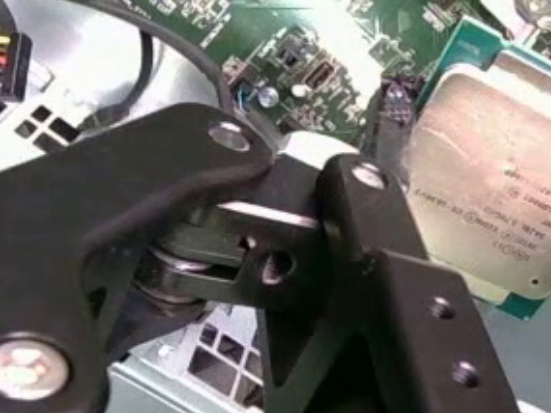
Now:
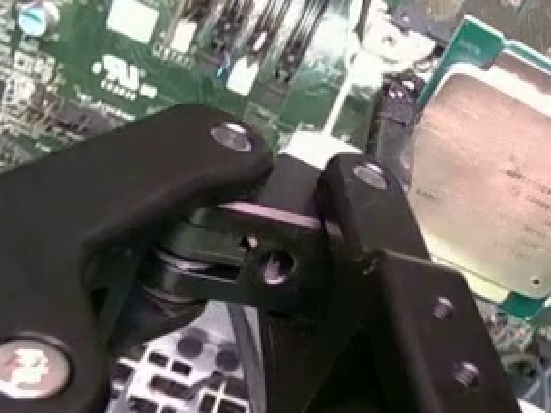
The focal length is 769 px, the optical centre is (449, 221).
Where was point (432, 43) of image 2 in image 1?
out of view
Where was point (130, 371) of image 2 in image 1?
hidden
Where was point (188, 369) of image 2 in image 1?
hidden
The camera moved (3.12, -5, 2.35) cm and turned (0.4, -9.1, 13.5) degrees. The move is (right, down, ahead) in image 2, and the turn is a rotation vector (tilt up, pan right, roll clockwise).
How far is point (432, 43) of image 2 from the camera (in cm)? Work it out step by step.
In image 1: out of view, so can't triangulate
Estimated depth ~ 23.0 cm
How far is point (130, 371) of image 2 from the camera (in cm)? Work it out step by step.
In image 1: hidden, so can't triangulate
Estimated depth ~ 30.4 cm
